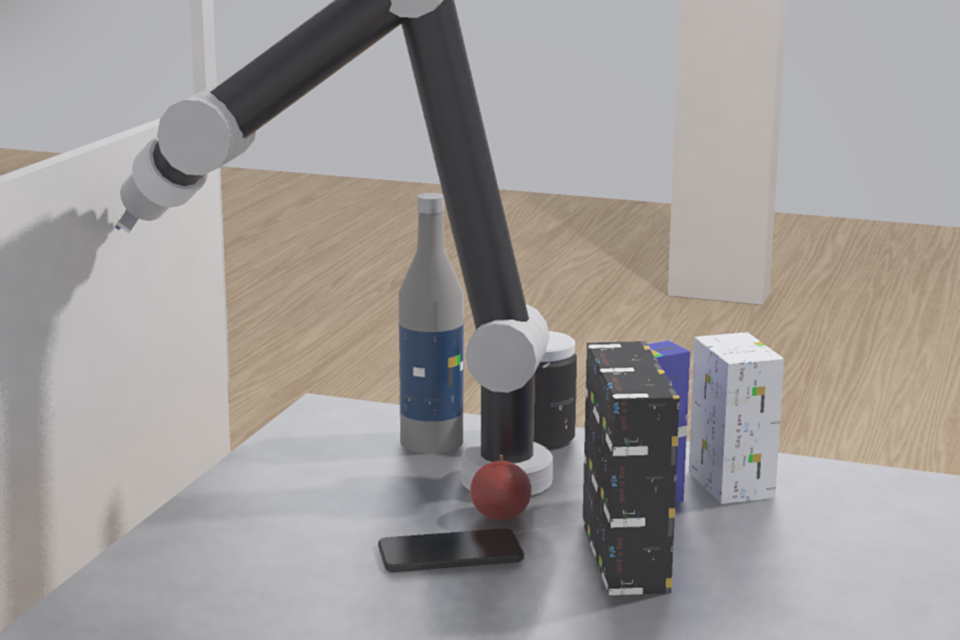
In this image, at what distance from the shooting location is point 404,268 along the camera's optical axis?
221.17 inches

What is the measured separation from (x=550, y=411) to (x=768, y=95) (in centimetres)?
323.3

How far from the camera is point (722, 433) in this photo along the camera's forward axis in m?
1.850

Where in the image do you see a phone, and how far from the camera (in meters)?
[450, 550], 1.736 meters

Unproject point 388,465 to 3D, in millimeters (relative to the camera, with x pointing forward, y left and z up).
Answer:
(1971, 106, -168)

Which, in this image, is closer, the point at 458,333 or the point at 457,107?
the point at 457,107

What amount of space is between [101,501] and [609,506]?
651 millimetres

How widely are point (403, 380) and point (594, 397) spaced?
13.67 inches

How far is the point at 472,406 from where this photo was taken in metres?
4.389

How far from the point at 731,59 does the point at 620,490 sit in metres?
3.600

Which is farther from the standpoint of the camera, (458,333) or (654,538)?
(458,333)

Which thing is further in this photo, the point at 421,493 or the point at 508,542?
the point at 421,493

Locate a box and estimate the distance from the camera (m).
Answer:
(630, 467), 1.621 m

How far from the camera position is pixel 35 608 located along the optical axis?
64.16 inches

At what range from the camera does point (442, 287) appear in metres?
1.955

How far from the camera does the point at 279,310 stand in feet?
16.964

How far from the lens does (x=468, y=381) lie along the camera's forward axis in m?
4.570

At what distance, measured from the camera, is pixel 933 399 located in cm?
445.3

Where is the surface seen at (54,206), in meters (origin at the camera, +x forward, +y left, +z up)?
(1.816, 0.452, 0.121)
